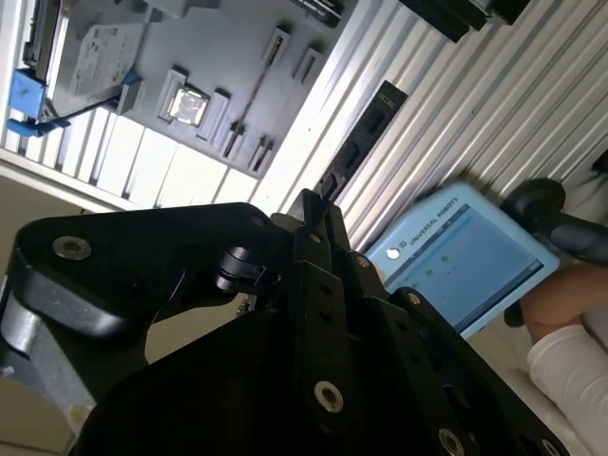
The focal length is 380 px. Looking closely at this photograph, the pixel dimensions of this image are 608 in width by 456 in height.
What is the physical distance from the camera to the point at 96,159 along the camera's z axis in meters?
0.433

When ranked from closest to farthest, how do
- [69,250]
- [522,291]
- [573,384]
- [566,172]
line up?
[69,250], [566,172], [522,291], [573,384]

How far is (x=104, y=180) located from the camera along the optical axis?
446mm

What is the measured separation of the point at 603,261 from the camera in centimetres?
42.0

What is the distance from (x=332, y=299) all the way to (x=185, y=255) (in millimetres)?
37

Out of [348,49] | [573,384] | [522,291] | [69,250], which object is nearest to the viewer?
[69,250]

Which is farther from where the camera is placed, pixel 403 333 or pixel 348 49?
pixel 348 49

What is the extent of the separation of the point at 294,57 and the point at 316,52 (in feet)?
0.090

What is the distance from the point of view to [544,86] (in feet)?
1.340

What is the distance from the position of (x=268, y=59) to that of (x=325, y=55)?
0.190ft

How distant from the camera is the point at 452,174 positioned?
17.91 inches

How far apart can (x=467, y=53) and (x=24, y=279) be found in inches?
17.09

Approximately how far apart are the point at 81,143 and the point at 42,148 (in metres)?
0.046

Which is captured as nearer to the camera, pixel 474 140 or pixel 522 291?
pixel 474 140

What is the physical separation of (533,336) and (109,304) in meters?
0.835

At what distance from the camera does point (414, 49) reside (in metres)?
0.383

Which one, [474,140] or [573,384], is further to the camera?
[573,384]

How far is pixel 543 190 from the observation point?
0.465 metres

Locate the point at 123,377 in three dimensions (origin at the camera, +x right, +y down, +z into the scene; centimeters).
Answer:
(-3.1, 2.6, 6.4)

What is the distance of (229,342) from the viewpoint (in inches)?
2.90

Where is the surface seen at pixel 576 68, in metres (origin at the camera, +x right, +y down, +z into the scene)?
(0.296, -0.172, 0.402)

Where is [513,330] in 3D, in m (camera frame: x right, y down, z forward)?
(0.485, 0.237, 0.859)

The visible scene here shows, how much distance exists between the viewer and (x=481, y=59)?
391mm
